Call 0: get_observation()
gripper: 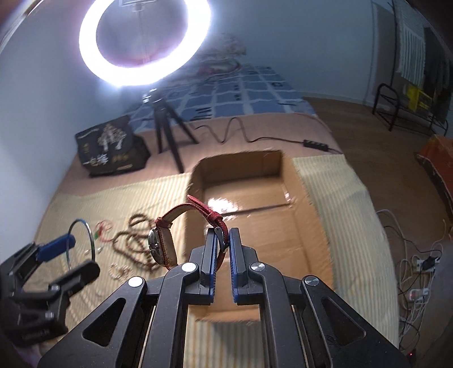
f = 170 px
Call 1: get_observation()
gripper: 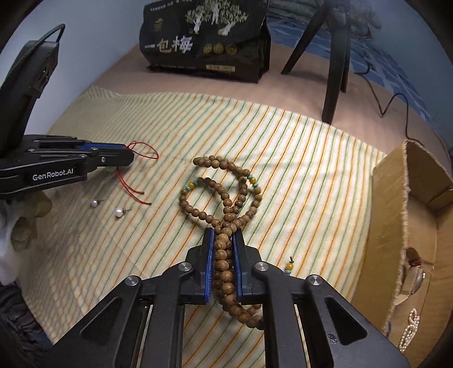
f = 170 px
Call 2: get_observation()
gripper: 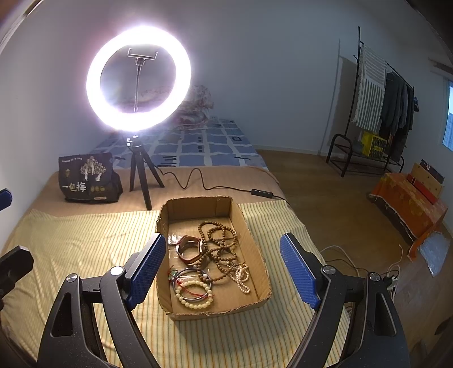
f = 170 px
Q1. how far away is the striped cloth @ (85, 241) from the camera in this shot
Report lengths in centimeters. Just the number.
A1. 32.0

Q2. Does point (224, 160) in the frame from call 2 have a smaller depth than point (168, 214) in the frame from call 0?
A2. no

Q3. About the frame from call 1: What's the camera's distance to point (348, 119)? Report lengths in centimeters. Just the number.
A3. 18.1

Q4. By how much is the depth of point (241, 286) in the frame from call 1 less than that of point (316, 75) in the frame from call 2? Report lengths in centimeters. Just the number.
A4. 130.4

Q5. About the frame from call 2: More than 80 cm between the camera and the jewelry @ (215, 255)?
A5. no

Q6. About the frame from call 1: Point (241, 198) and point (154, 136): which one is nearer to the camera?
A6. point (241, 198)

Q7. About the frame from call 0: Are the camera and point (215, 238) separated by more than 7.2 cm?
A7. yes

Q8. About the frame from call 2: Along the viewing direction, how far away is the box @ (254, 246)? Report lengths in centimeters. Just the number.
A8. 30.5

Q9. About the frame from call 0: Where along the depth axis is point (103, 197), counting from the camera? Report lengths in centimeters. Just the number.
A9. 38.1

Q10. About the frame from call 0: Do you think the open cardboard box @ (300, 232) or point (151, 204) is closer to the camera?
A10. open cardboard box @ (300, 232)

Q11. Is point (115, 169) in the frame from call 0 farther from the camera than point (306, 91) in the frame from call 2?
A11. no

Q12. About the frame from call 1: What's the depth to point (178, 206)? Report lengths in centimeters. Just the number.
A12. 14.7

